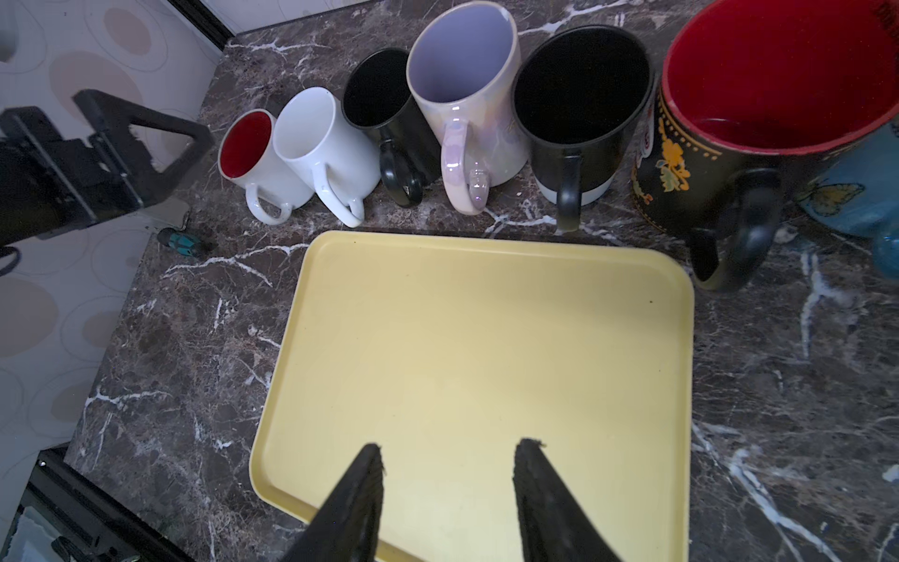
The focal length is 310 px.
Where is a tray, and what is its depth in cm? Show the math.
Pixel: (486, 316)
Edges: (266, 395), (691, 405)
Apparent size = √((691 - 266)² + (405 - 395)²) = 425 px
Actual size ≈ 39.1 cm
Distance = focal length · actual size / apparent size = 310 · 39.1 / 425 = 28.5 cm
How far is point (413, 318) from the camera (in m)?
0.317
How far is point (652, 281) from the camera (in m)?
0.250
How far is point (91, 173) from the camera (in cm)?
20.4
